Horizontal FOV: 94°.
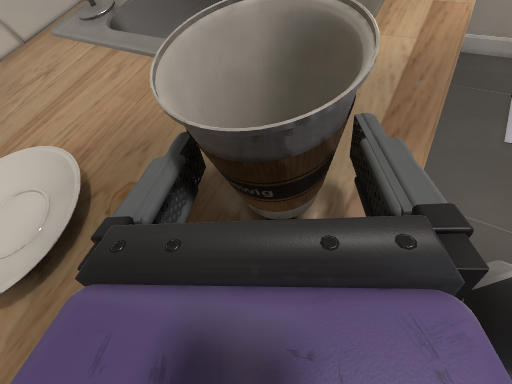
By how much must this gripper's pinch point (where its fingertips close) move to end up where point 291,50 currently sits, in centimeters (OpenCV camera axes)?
(1.0, -4.8, -1.8)

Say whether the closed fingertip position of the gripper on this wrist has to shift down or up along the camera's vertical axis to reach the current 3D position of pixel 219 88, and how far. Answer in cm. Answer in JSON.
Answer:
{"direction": "up", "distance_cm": 3.1}

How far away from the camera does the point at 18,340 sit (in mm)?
169

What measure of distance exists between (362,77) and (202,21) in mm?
87

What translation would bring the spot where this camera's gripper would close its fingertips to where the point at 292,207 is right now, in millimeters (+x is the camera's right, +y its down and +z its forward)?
(13, 41, 1)

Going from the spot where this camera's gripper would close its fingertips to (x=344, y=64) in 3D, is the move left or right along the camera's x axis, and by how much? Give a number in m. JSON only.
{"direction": "right", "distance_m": 0.031}

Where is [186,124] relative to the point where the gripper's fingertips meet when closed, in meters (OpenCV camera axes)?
(-0.034, 0.008, -0.069)

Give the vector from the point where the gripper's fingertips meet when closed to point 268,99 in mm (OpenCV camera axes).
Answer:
(-2, -32, 10)

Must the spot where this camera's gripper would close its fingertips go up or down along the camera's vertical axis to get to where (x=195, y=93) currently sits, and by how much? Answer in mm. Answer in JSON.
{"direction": "up", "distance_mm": 22}

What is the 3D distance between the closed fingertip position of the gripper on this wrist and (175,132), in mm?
133

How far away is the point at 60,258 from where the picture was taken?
0.639ft

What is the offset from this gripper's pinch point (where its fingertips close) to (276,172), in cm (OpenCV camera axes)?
(-0.1, 2.2, -4.7)

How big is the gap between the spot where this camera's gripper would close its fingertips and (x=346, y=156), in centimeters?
7.7

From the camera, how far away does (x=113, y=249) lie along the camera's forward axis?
0.070 meters

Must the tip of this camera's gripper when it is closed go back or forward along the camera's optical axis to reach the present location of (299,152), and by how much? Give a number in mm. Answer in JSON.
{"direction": "back", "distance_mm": 56}

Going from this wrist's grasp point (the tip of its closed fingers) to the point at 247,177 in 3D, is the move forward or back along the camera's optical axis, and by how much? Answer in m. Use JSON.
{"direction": "back", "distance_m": 0.040}

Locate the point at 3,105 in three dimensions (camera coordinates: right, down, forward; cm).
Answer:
(-34.5, -11.8, 32.6)

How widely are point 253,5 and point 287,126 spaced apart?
0.282 ft

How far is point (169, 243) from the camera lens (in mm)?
68

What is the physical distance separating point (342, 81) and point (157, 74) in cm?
8.5
